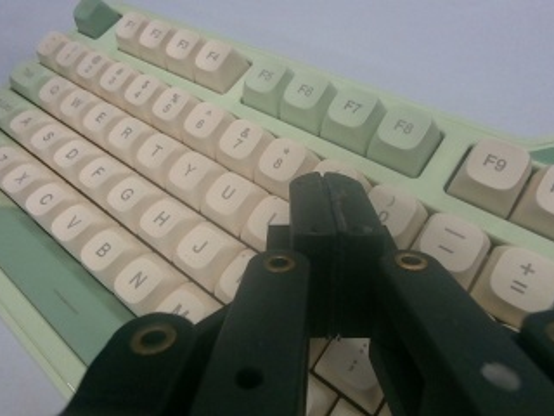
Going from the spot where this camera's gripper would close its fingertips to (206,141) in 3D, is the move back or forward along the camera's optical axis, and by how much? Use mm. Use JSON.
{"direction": "forward", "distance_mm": 25}

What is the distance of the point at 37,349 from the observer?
4.78 inches

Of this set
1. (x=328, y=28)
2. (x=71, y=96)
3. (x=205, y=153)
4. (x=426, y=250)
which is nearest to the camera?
(x=426, y=250)

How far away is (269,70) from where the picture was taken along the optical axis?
5.58 inches

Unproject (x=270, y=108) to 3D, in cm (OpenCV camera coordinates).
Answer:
(-0.2, -3.7, 14.1)

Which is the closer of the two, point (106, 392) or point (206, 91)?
point (106, 392)

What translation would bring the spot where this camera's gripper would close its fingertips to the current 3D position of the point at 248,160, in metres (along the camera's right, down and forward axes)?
(-0.024, -0.023, 0.016)

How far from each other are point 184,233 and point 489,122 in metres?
0.133

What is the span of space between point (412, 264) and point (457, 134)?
6.7 cm

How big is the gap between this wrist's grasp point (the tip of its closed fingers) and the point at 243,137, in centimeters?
4.5

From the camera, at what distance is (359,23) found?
20.9 centimetres

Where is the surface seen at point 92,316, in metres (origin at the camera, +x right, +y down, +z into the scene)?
(-0.055, 0.032, 0.115)

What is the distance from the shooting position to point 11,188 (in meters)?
0.149

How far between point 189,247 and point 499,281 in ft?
0.283

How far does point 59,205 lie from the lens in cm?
13.9

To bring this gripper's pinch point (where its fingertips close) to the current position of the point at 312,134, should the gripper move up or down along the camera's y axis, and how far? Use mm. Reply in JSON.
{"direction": "up", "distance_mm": 33}

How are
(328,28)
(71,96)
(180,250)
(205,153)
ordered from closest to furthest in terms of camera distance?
(180,250) → (205,153) → (71,96) → (328,28)

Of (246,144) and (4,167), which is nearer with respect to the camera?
(246,144)

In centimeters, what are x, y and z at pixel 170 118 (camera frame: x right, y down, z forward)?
(-4.0, -3.4, 14.5)

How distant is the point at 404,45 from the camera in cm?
19.2

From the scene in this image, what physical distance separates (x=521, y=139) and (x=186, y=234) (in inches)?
4.30

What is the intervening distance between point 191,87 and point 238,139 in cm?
4.6

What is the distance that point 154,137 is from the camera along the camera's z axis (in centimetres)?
14.5

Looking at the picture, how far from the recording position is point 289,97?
133mm

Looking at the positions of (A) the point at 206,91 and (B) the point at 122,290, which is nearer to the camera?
(B) the point at 122,290

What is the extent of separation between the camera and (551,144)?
0.110 meters

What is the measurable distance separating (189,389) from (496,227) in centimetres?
8.9
